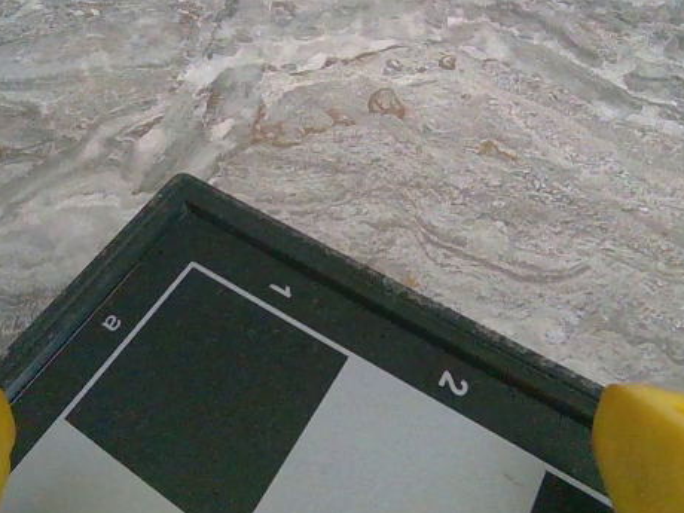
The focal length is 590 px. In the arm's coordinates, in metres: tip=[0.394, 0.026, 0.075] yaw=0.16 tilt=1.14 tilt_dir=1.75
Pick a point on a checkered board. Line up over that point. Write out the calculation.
Checkered board: at (256, 426)
Where the gripper would land: (302, 451)
Offset right in the image ≈ -0.008 m
Offset up in the image ≈ 0.005 m
Image right, in the arm's axes = (cos(yaw), sin(yaw)) = (cos(0.16), sin(0.16)) = (0.987, 0.159)
Image up, in the arm's axes = (-sin(yaw), cos(yaw)) = (-0.159, 0.987)
Move = offset right × image right + offset up × image up = -0.008 × (0.987, 0.159) + 0.005 × (-0.159, 0.987) = (-0.009, 0.004) m
New position = tip + move = (0.394, 0.026) + (-0.009, 0.004) = (0.385, 0.030) m
Distance to move = √((-0.009)² + 0.004²) = 0.010 m
Lined up to begin with (within 0.02 m)? 0.010 < 0.02, so yes
